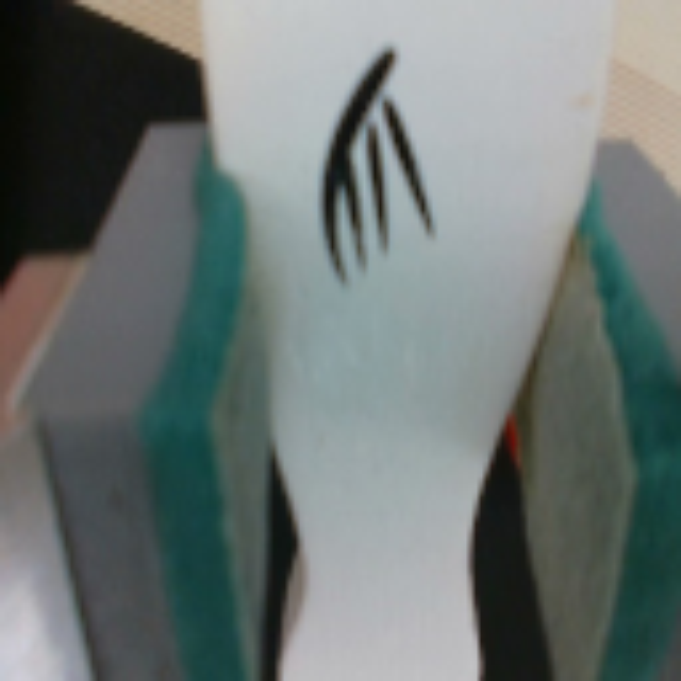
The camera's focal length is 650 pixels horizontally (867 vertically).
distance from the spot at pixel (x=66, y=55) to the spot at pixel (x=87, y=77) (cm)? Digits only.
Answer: 0.8
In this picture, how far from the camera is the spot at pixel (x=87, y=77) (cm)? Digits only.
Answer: 21.7
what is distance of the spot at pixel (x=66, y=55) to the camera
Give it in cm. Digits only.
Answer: 21.6
